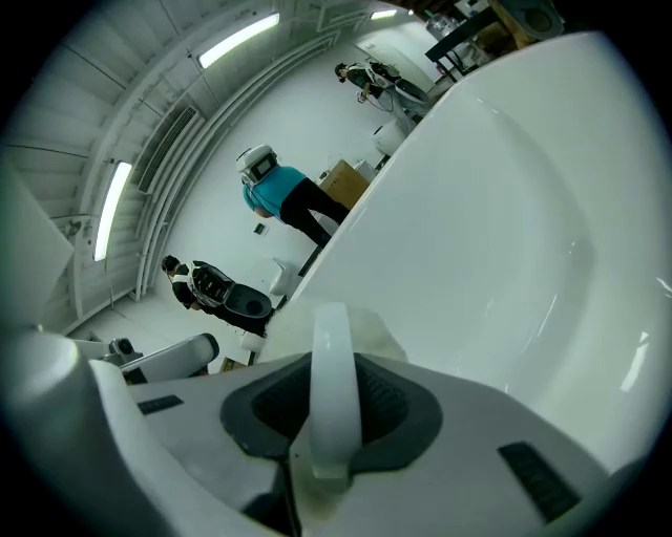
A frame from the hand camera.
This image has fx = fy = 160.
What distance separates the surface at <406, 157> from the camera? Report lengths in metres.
About 0.19 m
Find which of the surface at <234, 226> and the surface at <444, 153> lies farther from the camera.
The surface at <234, 226>
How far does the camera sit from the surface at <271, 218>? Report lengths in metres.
About 2.27 m
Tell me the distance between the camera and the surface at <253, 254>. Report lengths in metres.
About 2.37 m
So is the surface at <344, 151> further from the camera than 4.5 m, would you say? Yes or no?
No
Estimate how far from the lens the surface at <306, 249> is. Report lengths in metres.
About 2.54 m
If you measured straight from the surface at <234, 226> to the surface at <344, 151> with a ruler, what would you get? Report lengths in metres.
About 2.09 m
